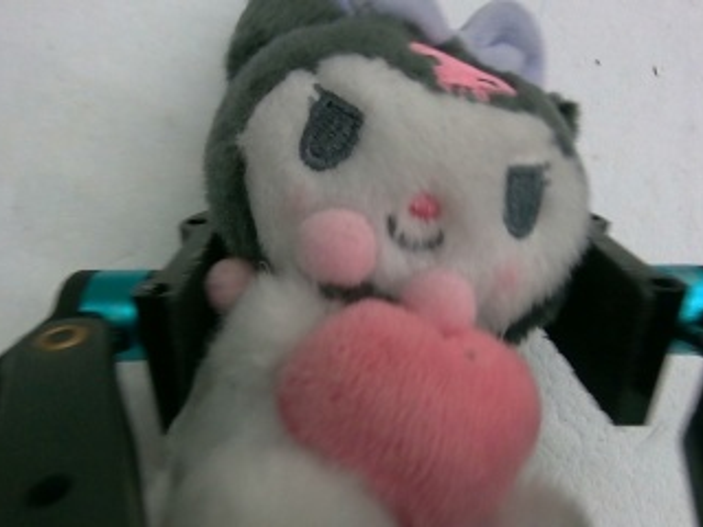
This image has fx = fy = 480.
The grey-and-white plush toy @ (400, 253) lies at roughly 0.062m from the camera.
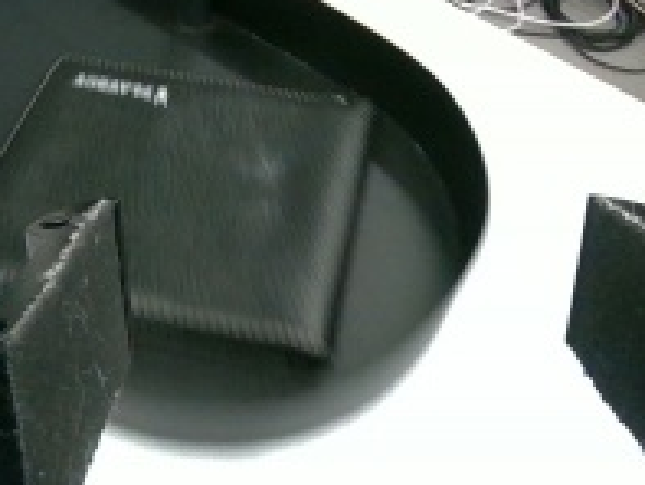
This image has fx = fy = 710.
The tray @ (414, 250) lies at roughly 0.223m from the camera.
